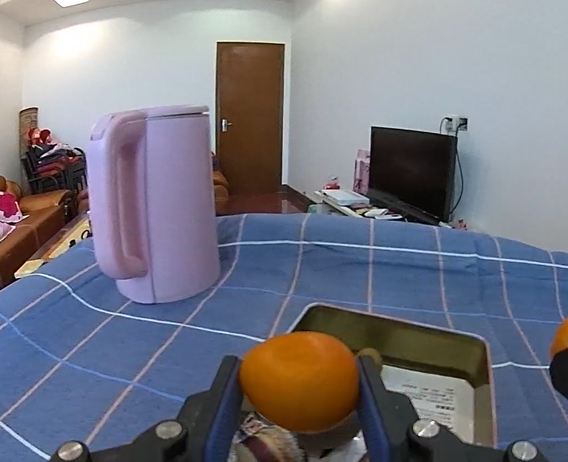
Question: Estimate how far from the lens the spot at pixel column 202, row 98 is. Use a full sentence.
Answer: The estimated depth of the spot at pixel column 202, row 98 from the camera is 3.97 m.

Question: What's the camera depth reading for the spot at pixel column 148, row 105? Use a full sentence.
Answer: Measured from the camera, the spot at pixel column 148, row 105 is 3.77 m away.

Question: How far off is the spot at pixel column 450, row 12 from whoever took this picture? Use a full sentence.
Answer: The distance from the camera to the spot at pixel column 450, row 12 comes out to 1.45 m.

